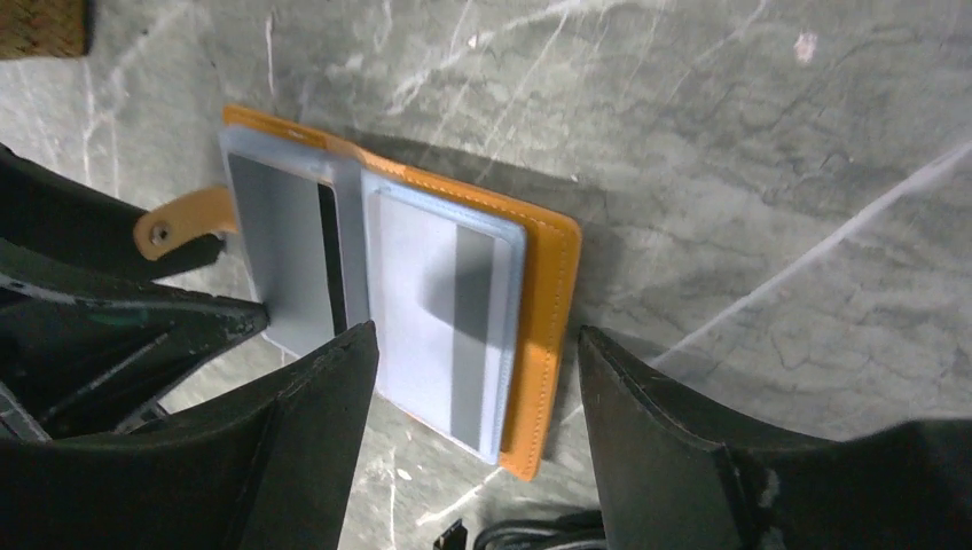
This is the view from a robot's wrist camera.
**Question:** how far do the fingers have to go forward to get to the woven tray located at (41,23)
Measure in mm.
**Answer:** 140

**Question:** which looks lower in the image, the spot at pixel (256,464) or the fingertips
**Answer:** The spot at pixel (256,464).

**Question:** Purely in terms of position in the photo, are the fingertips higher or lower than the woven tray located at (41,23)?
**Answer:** Lower.

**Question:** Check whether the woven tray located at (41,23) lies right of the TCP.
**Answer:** No.

